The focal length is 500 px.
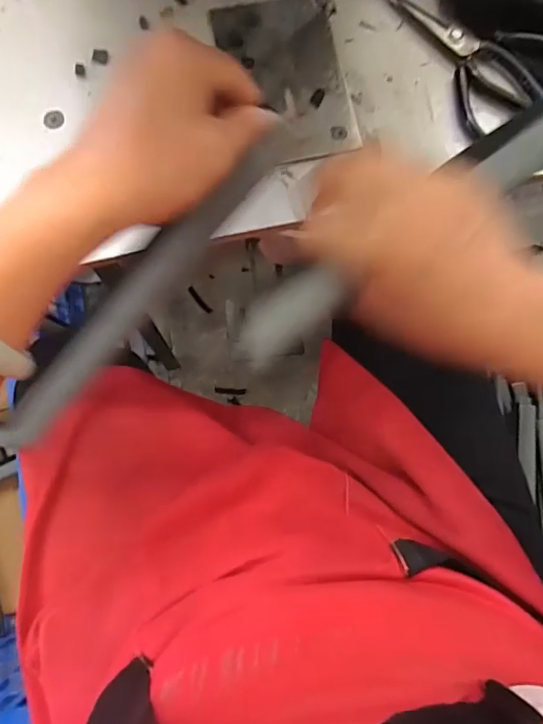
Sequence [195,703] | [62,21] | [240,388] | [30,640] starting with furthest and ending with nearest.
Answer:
[240,388] → [30,640] → [62,21] → [195,703]

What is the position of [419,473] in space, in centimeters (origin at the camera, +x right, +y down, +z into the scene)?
(11.9, 9.0, 40.7)

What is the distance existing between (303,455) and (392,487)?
0.276 ft

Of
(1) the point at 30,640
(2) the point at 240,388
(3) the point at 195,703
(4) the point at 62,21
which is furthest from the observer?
(2) the point at 240,388

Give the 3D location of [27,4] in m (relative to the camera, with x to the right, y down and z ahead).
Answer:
(-0.195, -0.286, 0.385)

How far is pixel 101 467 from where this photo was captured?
443 mm

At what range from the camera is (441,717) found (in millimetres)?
234

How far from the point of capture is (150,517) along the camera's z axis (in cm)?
42.5

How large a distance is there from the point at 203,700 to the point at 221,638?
3.8 centimetres

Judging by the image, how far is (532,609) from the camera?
0.365 meters

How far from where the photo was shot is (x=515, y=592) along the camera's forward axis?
366mm

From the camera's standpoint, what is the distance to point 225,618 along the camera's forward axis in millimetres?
335

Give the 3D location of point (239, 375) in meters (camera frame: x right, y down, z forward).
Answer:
(-0.067, 0.028, 1.021)

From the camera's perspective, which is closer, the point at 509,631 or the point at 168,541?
the point at 509,631

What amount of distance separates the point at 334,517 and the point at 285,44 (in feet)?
1.229

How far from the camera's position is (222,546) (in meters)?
0.406

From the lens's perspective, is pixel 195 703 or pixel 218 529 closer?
pixel 195 703

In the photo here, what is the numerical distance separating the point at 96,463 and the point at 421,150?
0.375 m

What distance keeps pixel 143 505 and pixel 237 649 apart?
156 millimetres

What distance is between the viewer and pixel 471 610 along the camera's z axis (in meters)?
0.313

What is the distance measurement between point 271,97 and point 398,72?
10.3 centimetres

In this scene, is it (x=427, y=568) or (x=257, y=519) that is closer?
(x=427, y=568)

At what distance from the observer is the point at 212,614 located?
0.342 m
